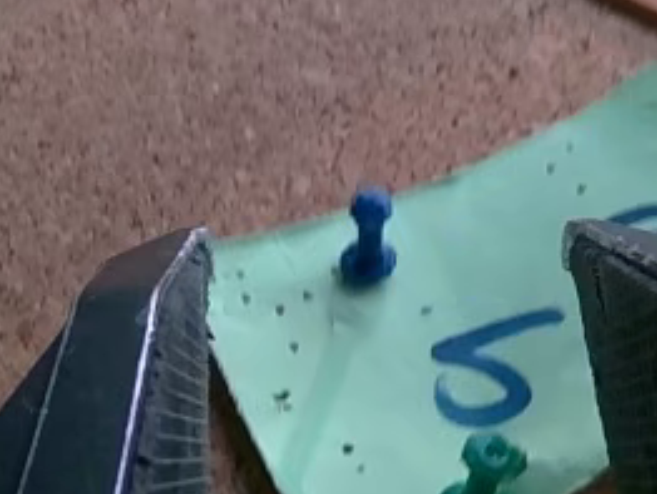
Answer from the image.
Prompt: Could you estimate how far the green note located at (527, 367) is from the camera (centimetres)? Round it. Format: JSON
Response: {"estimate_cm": 12}

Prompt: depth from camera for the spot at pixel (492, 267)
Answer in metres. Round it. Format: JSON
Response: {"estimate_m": 0.13}

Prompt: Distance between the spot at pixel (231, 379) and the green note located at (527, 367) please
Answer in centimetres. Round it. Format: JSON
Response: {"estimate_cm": 4}

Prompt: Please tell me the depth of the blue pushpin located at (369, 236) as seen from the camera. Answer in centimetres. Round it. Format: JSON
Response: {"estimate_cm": 13}

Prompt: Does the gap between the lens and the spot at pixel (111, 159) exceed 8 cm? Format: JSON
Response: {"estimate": true}

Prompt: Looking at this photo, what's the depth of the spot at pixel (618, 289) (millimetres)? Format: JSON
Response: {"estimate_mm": 100}

